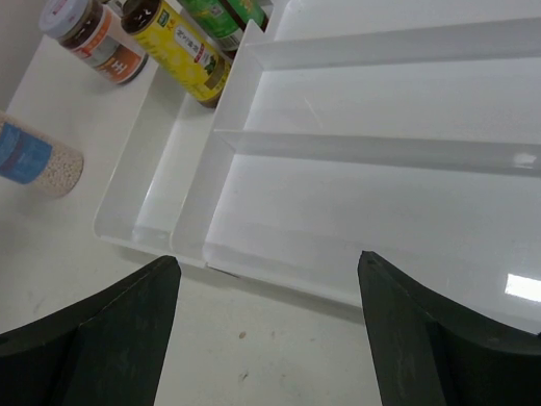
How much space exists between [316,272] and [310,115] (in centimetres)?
12.5

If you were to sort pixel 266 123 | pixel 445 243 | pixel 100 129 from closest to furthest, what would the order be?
pixel 445 243 < pixel 266 123 < pixel 100 129

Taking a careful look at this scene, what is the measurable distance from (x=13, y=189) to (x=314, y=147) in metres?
0.430

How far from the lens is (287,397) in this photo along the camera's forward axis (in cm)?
25.5

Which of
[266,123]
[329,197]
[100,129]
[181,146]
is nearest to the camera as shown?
[329,197]

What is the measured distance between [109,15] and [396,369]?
455 millimetres

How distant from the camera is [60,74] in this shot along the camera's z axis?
1.887ft

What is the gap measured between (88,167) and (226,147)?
20.7cm

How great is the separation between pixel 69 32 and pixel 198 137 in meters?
0.175

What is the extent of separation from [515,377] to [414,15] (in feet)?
1.032

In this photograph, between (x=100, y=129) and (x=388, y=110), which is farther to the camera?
(x=100, y=129)

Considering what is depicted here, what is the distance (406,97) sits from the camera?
0.935 feet

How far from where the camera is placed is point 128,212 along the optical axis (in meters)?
0.371

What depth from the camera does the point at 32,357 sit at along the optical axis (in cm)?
6.3

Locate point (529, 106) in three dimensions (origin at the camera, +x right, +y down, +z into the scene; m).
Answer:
(0.156, -0.058, 0.241)

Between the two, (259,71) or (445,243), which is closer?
(445,243)

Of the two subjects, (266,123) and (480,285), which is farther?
(266,123)

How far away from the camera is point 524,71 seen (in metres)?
0.250

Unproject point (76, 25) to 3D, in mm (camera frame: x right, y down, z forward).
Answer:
(-191, -175, 408)

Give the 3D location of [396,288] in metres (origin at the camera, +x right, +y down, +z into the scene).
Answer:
(0.032, 0.022, 0.104)

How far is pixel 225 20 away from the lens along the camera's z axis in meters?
0.342

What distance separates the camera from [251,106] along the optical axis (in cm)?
35.5

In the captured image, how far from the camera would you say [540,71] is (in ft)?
0.804
